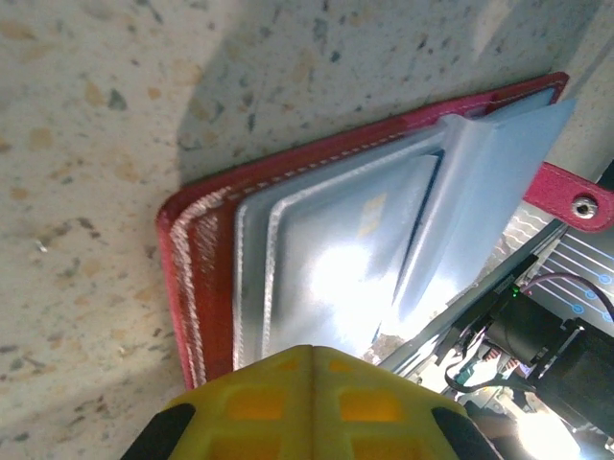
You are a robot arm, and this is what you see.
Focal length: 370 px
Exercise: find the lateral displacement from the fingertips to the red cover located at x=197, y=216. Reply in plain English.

1.8 centimeters left, approximately.

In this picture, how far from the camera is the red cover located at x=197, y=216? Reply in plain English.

5.7 centimeters, roughly.

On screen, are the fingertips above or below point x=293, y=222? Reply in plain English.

The fingertips appear below point x=293, y=222 in the shot.

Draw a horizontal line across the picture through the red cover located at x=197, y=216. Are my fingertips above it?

No.

